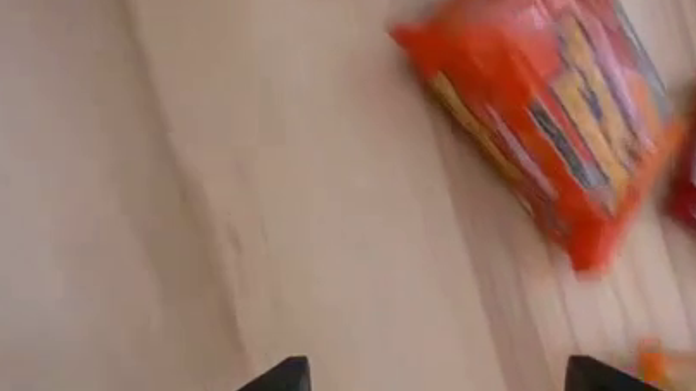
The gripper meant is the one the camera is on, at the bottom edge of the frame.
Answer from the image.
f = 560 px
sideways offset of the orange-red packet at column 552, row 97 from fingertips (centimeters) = 5.6 to the right
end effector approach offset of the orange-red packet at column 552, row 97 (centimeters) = 15.1
